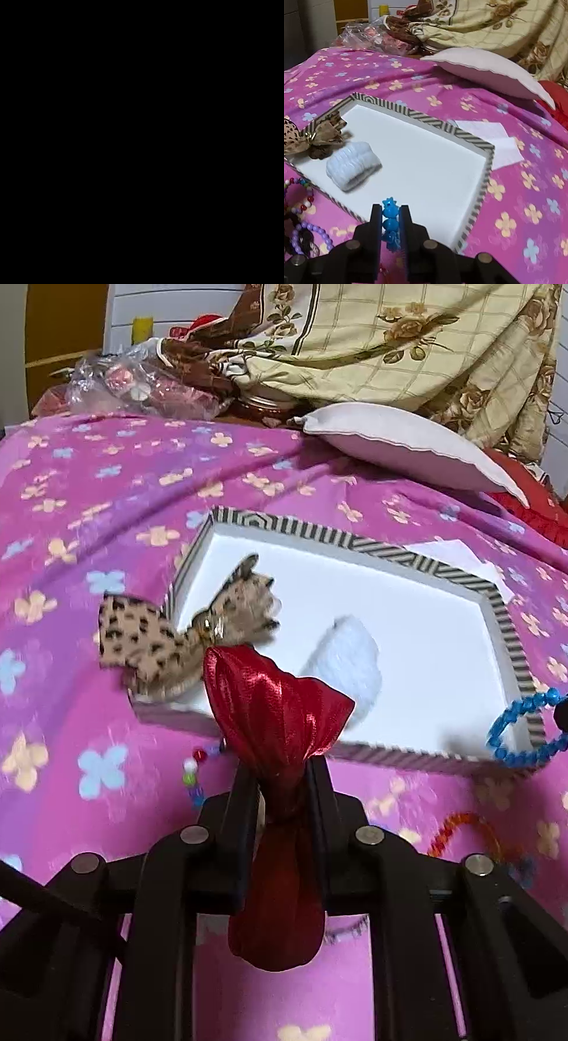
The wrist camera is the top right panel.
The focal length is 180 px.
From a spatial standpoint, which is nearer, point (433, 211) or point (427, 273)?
point (427, 273)

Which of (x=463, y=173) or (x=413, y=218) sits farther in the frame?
(x=463, y=173)

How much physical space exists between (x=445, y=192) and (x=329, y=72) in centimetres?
60.0

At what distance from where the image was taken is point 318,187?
0.676 feet

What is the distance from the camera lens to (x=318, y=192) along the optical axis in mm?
235

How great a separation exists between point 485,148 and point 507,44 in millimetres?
641

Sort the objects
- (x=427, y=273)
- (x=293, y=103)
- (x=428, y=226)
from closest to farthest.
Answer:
(x=427, y=273) → (x=428, y=226) → (x=293, y=103)

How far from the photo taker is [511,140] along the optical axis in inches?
15.05

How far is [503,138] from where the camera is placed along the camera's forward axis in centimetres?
38.7

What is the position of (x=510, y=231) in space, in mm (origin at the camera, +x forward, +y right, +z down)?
(239, 145, 135)

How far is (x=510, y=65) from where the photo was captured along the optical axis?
0.475 meters

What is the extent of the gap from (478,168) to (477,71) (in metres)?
0.300

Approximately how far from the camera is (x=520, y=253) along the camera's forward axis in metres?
0.212

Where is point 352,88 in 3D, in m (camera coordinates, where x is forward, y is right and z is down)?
(0.456, -0.200, -0.157)

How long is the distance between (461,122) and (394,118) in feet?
0.510

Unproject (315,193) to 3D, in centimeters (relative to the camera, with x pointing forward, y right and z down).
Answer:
(23.3, -17.3, 8.0)

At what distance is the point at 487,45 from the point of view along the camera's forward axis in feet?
2.358

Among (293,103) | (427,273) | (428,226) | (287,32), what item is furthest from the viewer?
(287,32)

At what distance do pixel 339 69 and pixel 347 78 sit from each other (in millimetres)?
103

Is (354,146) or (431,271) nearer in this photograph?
(431,271)

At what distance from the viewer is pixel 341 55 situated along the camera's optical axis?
695 millimetres

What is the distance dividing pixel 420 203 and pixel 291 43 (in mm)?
1541

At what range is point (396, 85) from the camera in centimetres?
46.6
